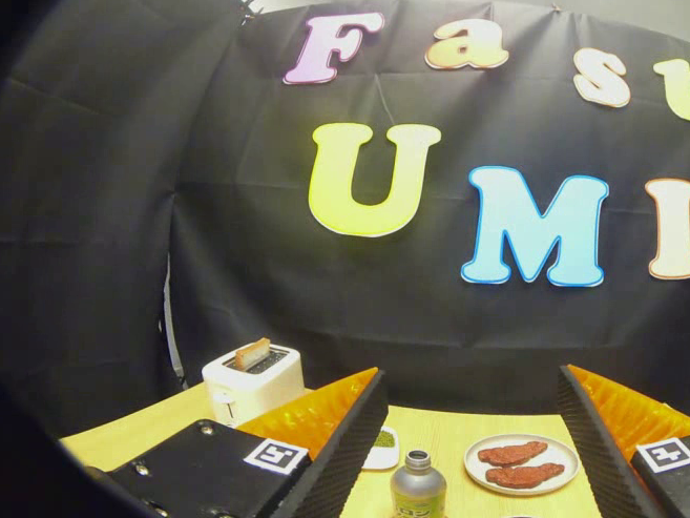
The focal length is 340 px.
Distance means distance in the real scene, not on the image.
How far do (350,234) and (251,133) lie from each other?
17.93 inches

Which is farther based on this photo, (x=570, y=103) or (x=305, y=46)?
(x=305, y=46)

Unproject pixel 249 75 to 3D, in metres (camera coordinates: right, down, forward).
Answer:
(-0.369, -0.634, 0.934)

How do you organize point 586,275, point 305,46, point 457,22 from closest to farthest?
point 586,275 < point 457,22 < point 305,46

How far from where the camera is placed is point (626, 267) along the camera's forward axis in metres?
0.596

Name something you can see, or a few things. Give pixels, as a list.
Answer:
- bottle (418,497)

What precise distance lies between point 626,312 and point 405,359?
538 millimetres

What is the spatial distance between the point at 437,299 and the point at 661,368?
24.58 inches

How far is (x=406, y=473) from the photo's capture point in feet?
1.014

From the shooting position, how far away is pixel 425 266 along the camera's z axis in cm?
74.0

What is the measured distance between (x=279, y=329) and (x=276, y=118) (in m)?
0.630

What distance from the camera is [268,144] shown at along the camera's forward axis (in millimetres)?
881

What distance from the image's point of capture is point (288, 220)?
84.7cm

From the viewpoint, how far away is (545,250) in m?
0.656

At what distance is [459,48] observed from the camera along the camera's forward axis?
0.745 m

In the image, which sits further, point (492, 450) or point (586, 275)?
point (586, 275)

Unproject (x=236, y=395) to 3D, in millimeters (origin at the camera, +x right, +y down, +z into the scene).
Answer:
(-198, 248, 508)

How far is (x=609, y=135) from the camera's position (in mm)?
614
